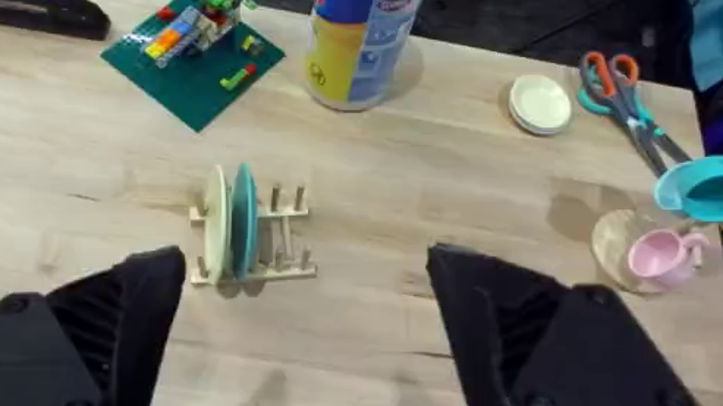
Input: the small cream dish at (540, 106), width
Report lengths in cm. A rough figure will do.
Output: 8 centimeters
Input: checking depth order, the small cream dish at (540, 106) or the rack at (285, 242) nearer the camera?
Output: the rack
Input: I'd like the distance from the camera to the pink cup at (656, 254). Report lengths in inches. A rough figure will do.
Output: 22 inches
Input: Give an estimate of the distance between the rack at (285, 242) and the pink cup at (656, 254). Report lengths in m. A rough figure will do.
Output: 0.39 meters
